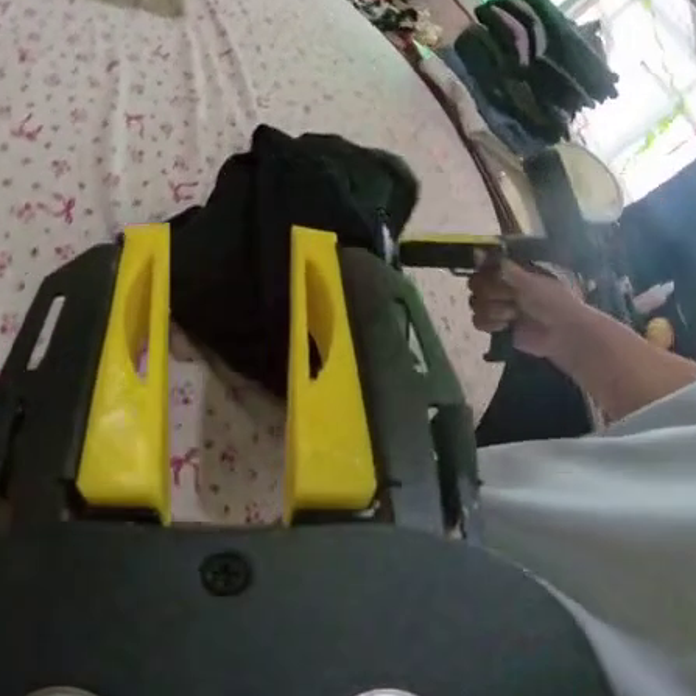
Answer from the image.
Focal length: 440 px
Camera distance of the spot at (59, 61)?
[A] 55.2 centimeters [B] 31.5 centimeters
B
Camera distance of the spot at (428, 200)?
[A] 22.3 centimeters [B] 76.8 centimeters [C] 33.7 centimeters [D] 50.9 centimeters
B
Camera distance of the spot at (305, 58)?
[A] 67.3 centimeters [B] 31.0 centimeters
A
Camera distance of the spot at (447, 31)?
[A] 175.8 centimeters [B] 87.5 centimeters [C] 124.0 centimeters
A
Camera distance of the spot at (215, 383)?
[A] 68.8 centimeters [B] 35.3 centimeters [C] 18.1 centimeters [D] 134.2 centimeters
B
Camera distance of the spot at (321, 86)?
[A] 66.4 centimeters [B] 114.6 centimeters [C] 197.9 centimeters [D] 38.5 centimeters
A
